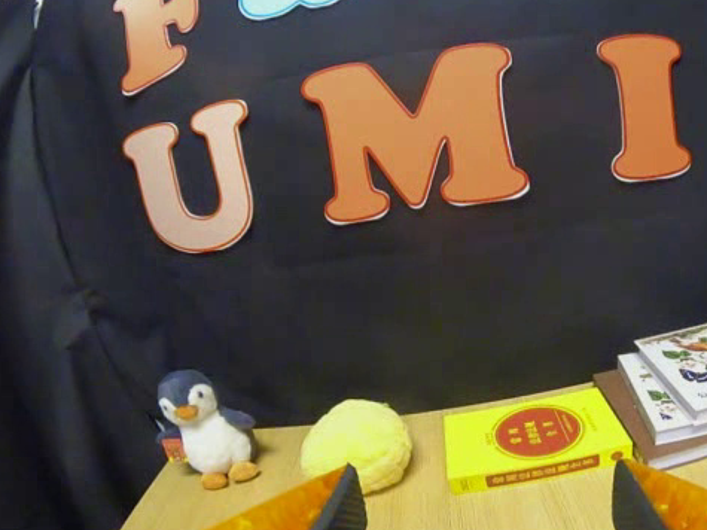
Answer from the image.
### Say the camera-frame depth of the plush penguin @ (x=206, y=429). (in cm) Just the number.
74.3

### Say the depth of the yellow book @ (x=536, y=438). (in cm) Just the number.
61.7

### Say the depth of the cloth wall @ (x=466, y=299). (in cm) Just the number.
86.6

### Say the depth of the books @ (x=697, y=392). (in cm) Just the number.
51.0

